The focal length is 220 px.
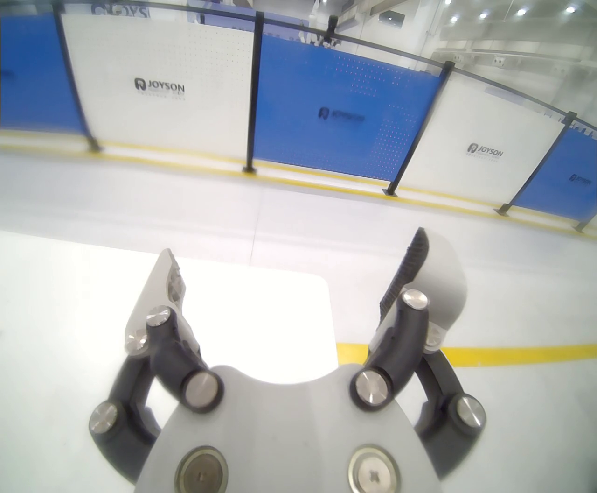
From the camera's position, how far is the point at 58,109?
1702mm

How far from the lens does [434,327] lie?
0.293 ft

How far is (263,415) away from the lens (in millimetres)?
56

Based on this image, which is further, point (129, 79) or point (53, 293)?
point (129, 79)

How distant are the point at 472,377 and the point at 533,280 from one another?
1.304 meters

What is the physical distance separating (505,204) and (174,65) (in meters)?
3.773

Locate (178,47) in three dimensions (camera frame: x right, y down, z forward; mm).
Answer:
(-829, -1380, 1522)

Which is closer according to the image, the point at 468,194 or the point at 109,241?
the point at 109,241

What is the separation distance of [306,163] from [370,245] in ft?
3.481

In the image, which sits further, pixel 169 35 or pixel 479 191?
pixel 479 191

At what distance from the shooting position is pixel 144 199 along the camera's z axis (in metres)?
1.573

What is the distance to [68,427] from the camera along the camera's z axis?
9.61 inches

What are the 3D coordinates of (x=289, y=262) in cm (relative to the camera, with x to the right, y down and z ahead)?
(-2.7, 14.6, 140.1)

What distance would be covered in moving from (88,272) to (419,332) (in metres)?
0.548

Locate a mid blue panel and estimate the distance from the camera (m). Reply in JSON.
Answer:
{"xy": [341, 113], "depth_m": 1.908}

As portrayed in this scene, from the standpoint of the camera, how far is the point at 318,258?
4.820 feet

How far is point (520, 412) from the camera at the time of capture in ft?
3.106

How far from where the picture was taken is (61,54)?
1451 millimetres
